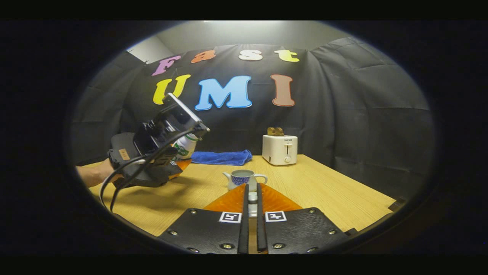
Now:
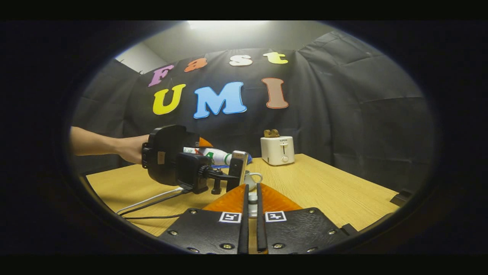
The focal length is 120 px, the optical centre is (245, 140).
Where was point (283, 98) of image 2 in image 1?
[290, 96]
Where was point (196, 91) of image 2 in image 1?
[200, 83]
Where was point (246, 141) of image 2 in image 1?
[247, 138]
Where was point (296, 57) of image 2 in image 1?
[308, 57]
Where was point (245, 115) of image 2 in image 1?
[249, 111]
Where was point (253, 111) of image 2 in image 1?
[258, 107]
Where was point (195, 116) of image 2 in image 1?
[196, 108]
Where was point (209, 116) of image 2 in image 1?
[211, 109]
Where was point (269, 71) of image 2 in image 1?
[279, 68]
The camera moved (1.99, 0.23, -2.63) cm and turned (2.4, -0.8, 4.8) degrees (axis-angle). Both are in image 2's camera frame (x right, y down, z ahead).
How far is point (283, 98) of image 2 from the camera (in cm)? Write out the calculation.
Match in image 1: (290, 96)
Lens distortion: too large to triangulate
Depth ≈ 73.3 cm
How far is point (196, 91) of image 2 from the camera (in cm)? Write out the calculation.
Match in image 1: (200, 83)
Lens distortion: too large to triangulate
Depth ≈ 78.9 cm
